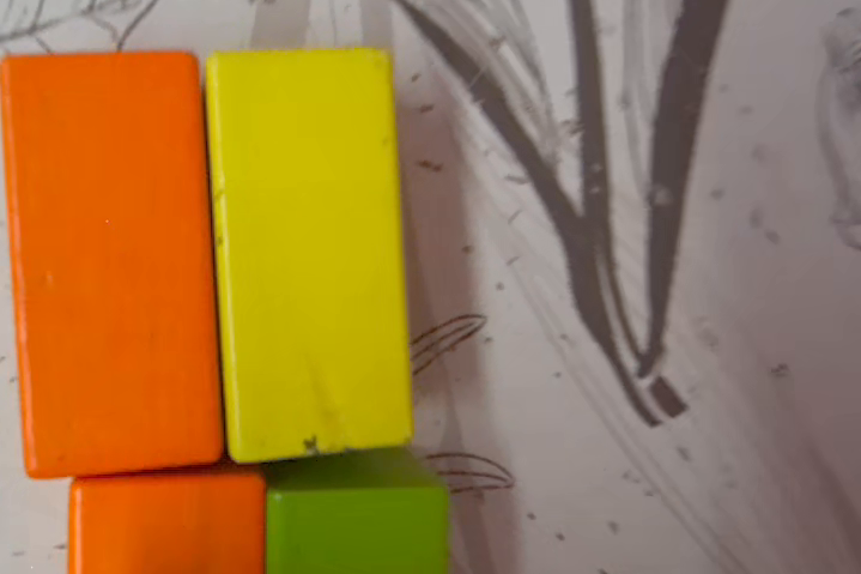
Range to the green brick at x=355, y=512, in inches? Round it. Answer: I'd say 5in.
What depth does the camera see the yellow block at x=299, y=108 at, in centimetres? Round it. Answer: It's 13cm away.
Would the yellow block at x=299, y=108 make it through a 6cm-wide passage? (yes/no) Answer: yes
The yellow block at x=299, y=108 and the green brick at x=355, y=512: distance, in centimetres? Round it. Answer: Close to 6cm.
